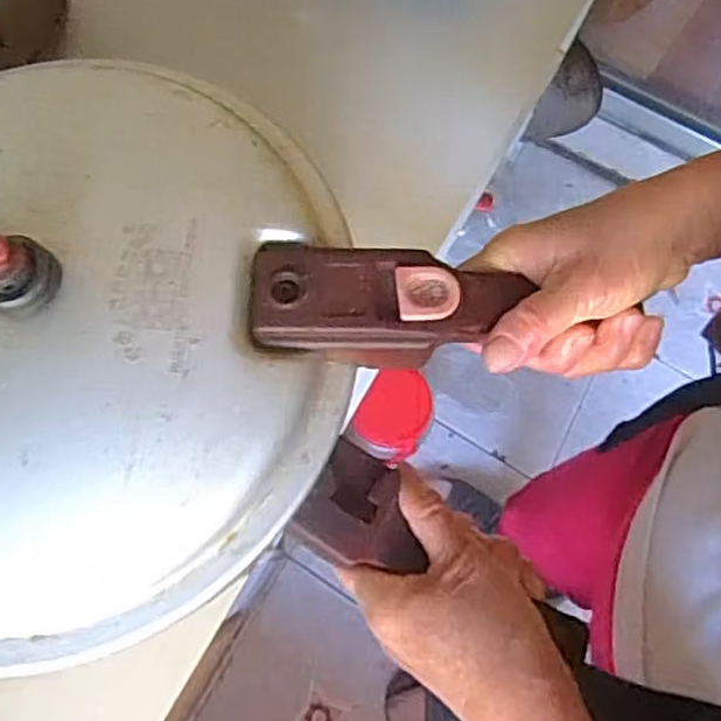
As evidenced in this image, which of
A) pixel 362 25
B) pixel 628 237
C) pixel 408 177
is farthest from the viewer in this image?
pixel 408 177

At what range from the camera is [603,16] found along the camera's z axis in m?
1.255

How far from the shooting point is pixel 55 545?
308 millimetres

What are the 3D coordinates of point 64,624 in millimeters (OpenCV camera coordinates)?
(-117, 98, 318)

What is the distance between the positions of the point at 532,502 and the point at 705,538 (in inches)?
17.93

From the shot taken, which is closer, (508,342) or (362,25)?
(508,342)

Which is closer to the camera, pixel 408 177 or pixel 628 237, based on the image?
pixel 628 237

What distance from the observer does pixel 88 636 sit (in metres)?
0.320

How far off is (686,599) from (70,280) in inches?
12.26

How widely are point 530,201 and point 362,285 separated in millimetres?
1093

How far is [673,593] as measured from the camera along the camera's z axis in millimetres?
371

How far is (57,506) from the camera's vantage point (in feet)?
1.003

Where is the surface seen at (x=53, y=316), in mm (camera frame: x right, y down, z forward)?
(-130, -21, 308)

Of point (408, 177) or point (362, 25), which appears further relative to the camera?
point (408, 177)

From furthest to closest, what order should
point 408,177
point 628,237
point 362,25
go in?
point 408,177 > point 362,25 > point 628,237

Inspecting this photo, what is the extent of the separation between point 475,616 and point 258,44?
24.73 inches

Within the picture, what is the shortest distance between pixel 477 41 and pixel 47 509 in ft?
2.289

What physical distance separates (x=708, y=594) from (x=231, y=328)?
0.244 metres

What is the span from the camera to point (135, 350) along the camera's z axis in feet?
1.016

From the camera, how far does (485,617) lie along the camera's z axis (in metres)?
0.341

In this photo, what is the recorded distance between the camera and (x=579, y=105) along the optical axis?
112.4cm

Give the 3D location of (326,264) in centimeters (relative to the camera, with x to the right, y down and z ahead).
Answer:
(-1.6, -4.7, 32.9)

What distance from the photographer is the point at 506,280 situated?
345mm
